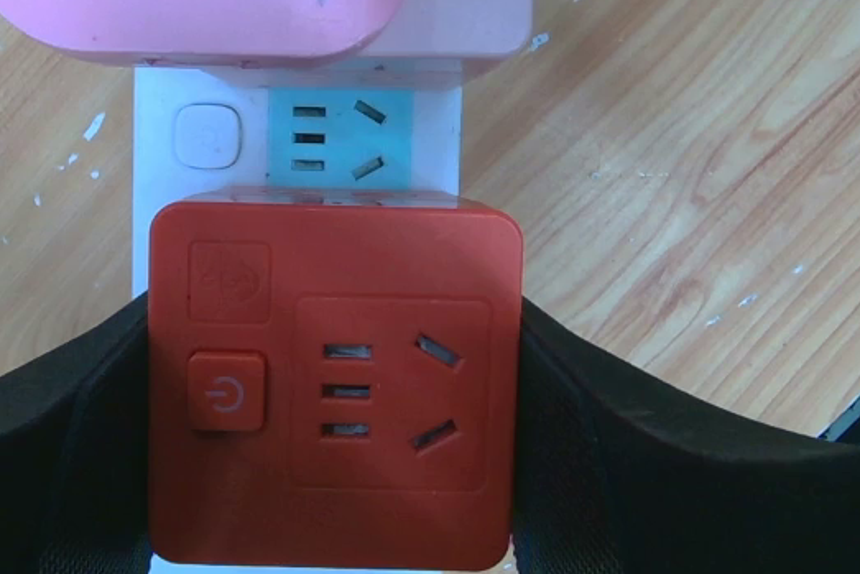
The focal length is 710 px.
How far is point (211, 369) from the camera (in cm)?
10.8
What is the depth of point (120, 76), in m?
0.197
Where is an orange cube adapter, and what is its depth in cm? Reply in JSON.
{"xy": [336, 311], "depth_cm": 10.9}
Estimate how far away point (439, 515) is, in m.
0.110
